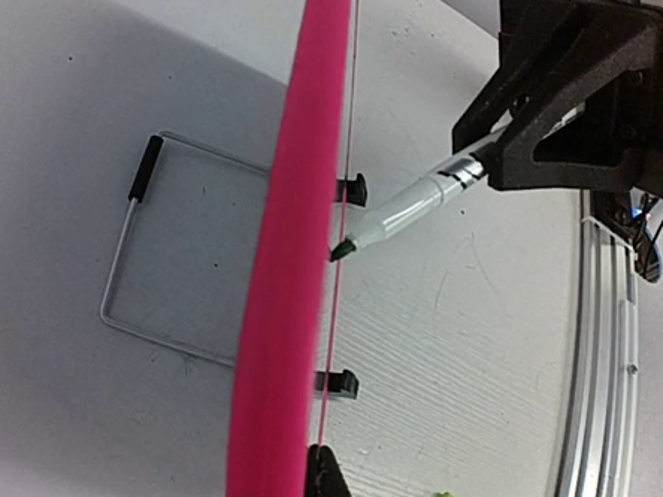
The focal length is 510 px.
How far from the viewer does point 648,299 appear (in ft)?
1.79

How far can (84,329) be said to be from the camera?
0.28 m

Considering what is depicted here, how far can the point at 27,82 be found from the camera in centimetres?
33.3

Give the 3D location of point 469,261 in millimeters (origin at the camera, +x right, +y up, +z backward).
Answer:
(124, -13, -448)

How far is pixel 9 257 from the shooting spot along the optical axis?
0.913 ft

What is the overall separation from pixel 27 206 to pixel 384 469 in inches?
11.83

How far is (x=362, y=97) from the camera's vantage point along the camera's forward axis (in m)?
0.48

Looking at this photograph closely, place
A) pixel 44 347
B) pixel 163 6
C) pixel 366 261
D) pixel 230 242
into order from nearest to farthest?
pixel 44 347, pixel 230 242, pixel 366 261, pixel 163 6

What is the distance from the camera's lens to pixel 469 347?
1.332 ft

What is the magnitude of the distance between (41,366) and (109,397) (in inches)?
1.79

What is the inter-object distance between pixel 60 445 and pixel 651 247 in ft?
2.25

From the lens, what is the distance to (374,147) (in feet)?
1.50

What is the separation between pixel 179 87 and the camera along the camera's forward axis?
0.39 m

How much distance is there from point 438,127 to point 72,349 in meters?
0.41

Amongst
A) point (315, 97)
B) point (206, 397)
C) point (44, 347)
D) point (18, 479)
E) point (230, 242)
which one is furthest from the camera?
point (230, 242)

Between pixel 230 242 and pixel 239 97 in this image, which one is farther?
pixel 239 97

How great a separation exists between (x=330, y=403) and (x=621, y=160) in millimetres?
243

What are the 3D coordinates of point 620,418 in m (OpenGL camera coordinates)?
(0.284, -0.170, -0.428)

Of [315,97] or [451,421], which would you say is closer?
[315,97]

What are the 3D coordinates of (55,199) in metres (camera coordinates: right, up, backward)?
(-0.186, 0.031, -0.308)

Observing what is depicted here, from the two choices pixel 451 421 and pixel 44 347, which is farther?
pixel 451 421

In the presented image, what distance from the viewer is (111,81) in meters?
0.37

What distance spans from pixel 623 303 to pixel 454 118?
282 mm
